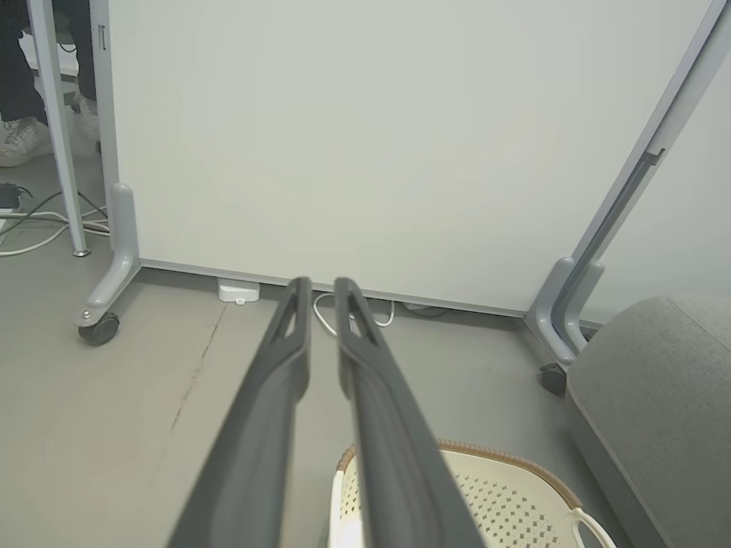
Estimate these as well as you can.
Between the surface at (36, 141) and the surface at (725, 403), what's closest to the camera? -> the surface at (725, 403)
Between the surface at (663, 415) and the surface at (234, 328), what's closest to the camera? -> the surface at (663, 415)
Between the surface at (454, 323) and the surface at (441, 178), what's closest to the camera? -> the surface at (441, 178)
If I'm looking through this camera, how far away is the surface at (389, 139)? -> around 685 millimeters
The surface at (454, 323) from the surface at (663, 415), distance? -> around 502 millimeters
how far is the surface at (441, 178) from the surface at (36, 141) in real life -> around 1468 millimeters
